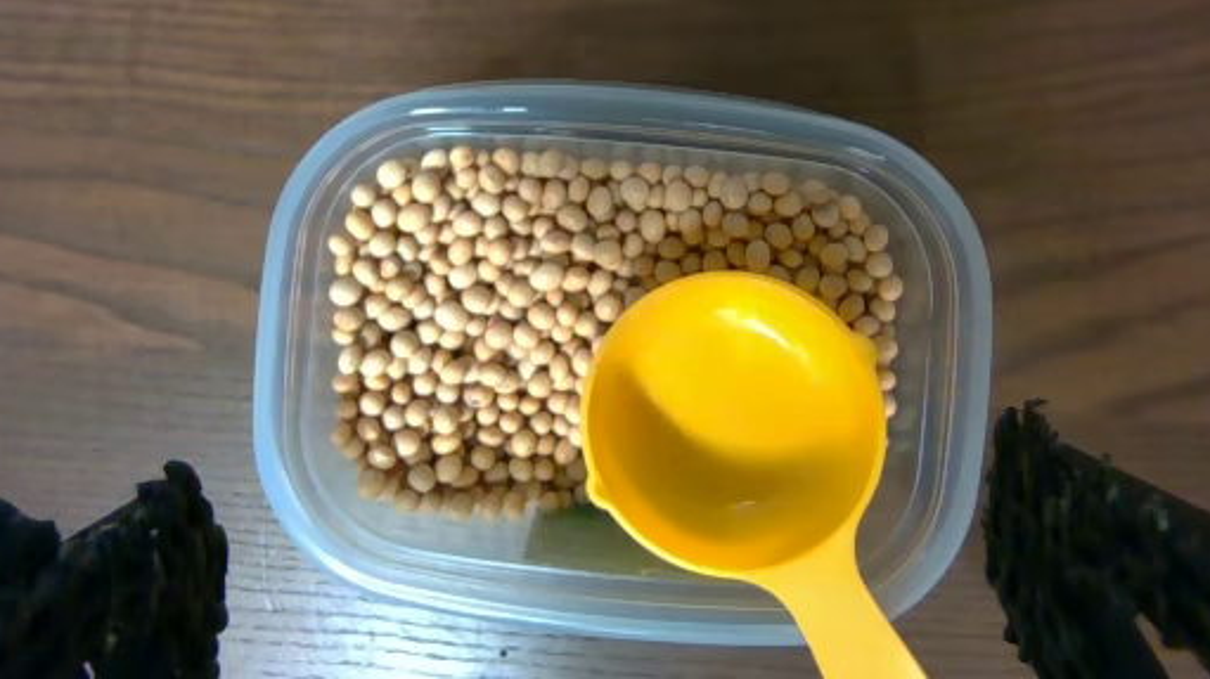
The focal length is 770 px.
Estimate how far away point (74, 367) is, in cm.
24.9
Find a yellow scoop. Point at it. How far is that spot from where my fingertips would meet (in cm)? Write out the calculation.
Where the fingertips would meet: pixel (575, 531), depth ~ 9.5 cm
Yellow scoop: pixel (735, 405), depth ~ 17.6 cm
Forward = object depth - fingertip depth = 17.6 - 9.5 = 8.1 cm
Right of the fingertips ~ 3.6 cm
Down from the fingertips ~ 0.1 cm
Total distance = sqrt(forward**2 + right**2 + down**2) = sqrt(8.1**2 + 3.6**2 + 0.1**2) = 8.9 cm
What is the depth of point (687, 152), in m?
0.182
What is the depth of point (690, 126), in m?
0.172
